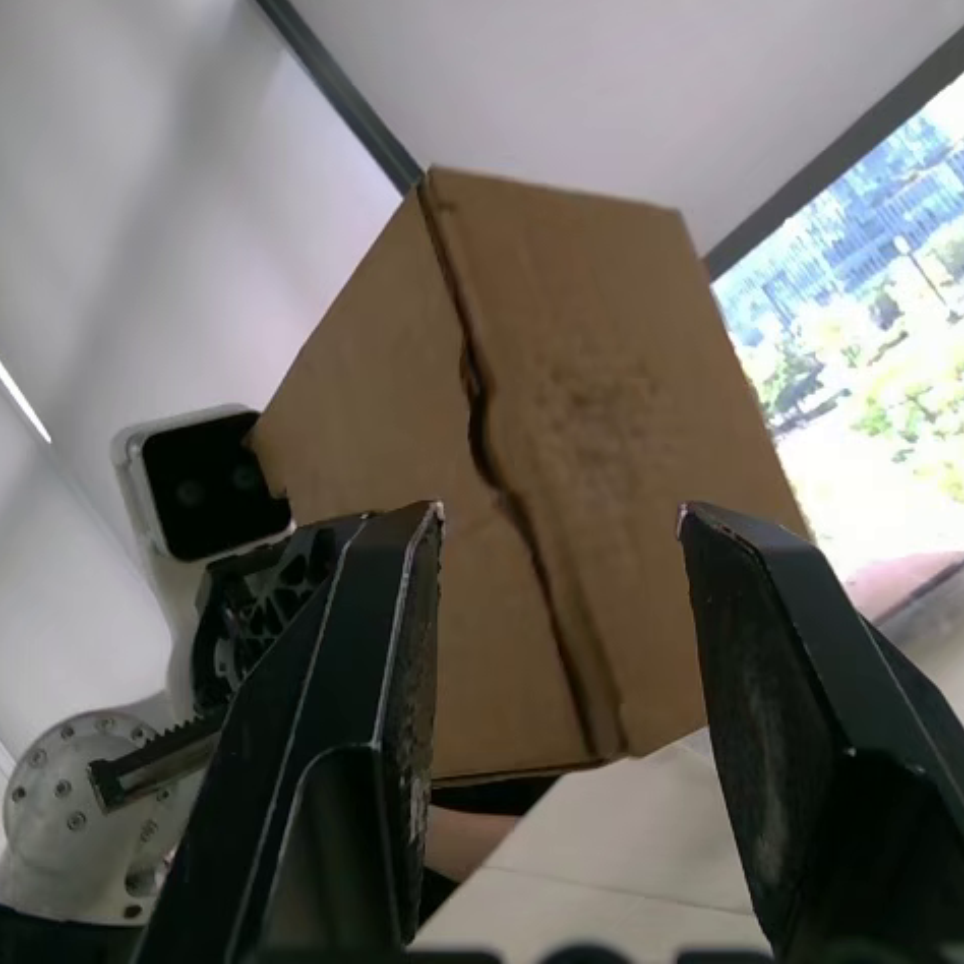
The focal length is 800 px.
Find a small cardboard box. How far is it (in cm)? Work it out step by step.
Pixel: (521, 363)
Edges: (402, 206), (670, 741)
Size in the image = sqrt((670 - 402)^2 + (741 - 206)^2) = 598 px
True size ≈ 8.9 cm
Distance = focal length * true size / size in the image = 800 * 8.9 / 598 = 11.9 cm
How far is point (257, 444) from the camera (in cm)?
24.1
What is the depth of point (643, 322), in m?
0.138
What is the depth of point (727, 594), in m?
0.081
